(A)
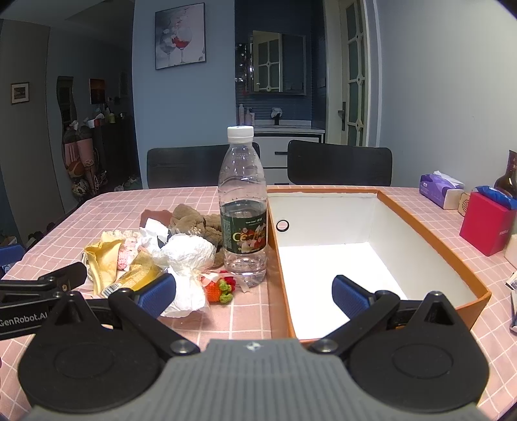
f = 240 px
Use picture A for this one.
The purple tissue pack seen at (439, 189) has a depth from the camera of 0.59 m.
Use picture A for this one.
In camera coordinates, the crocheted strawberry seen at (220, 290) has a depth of 0.30 m.
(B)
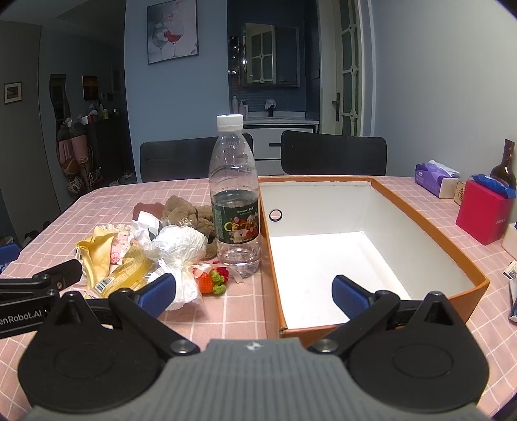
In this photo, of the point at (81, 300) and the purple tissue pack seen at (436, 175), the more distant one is the purple tissue pack seen at (436, 175).
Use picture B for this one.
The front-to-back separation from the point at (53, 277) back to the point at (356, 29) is 1.05 m.
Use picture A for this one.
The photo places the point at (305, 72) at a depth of 2.12 m.
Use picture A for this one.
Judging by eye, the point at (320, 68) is 1.88 m from the camera.
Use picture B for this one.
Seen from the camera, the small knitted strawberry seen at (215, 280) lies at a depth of 0.30 m.
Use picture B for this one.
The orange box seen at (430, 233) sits 0.24 m from the camera.
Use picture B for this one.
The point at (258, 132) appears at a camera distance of 1.97 m.
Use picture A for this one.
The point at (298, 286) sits 0.34 m from the camera.
